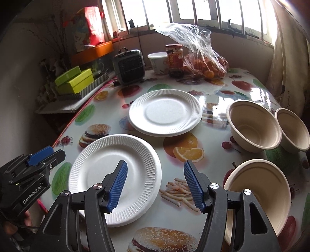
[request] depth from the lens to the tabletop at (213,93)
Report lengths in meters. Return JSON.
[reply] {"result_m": 0.323}
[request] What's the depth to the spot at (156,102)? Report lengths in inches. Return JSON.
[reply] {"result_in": 12.3}
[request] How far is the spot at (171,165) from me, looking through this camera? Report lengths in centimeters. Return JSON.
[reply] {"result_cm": 19.2}
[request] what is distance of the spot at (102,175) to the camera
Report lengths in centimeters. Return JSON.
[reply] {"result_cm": 19.5}
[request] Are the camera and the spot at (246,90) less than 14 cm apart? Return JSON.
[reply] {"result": false}
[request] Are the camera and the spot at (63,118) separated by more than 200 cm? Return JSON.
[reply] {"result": false}
